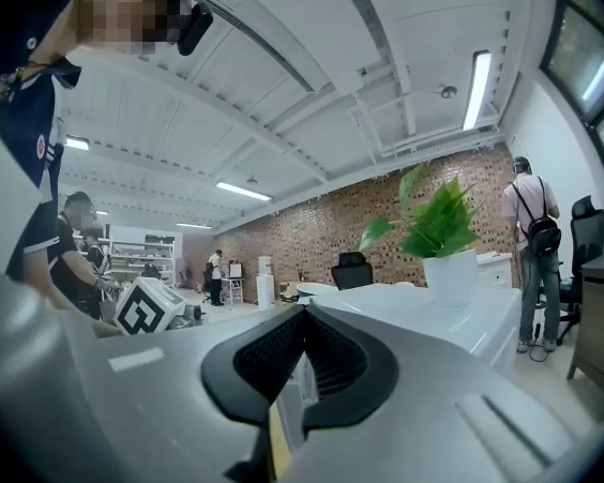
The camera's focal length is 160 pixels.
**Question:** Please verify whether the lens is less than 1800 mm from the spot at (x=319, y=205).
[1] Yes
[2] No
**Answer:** 2

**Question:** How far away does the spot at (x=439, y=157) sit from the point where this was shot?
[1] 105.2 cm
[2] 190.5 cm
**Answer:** 2

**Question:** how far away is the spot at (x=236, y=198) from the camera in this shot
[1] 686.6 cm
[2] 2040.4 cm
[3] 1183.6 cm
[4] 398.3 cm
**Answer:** 4

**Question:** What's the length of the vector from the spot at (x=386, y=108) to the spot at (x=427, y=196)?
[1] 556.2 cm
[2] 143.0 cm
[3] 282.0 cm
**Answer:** 2

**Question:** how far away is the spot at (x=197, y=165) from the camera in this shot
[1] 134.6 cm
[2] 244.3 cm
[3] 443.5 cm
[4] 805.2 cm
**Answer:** 2

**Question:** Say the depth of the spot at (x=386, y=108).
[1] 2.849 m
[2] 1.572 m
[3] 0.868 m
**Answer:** 2

